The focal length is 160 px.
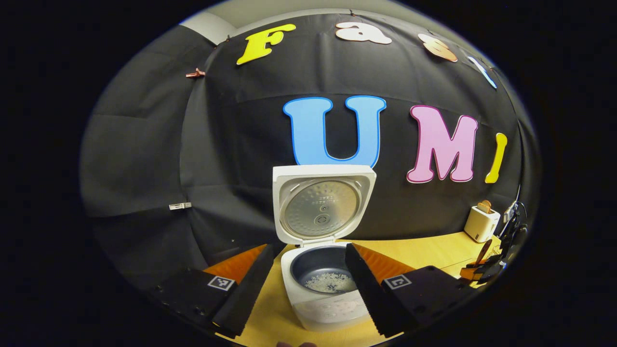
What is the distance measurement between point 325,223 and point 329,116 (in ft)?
1.208

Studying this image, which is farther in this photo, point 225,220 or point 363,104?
point 225,220

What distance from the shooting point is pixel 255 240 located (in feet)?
2.295

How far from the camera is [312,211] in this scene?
1.176 feet

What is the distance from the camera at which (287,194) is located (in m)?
0.314

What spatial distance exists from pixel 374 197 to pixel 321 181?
0.293 metres

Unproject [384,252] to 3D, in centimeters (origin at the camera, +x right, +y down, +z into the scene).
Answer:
(32.7, 36.5, 51.7)

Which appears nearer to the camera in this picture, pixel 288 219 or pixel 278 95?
pixel 288 219

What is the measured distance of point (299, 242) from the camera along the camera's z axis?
1.292 ft

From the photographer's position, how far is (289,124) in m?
0.493

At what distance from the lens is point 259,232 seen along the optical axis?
70.5 centimetres

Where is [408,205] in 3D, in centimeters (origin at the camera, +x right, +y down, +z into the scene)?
(38.2, 12.5, 48.7)

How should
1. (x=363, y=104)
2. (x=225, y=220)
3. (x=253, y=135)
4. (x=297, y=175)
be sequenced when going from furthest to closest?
(x=225, y=220) → (x=253, y=135) → (x=363, y=104) → (x=297, y=175)

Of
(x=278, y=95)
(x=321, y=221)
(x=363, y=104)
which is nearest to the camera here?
(x=321, y=221)

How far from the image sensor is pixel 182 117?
467 mm

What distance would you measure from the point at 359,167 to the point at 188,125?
70.1cm

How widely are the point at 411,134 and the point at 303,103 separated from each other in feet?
1.226

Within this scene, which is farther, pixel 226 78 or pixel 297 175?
pixel 226 78

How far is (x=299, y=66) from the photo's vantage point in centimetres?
42.6

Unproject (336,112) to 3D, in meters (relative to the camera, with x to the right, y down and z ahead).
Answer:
(0.094, -0.231, 0.447)

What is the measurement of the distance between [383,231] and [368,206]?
17.3 centimetres

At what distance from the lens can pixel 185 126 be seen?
1.589 feet

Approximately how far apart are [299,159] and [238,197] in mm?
364
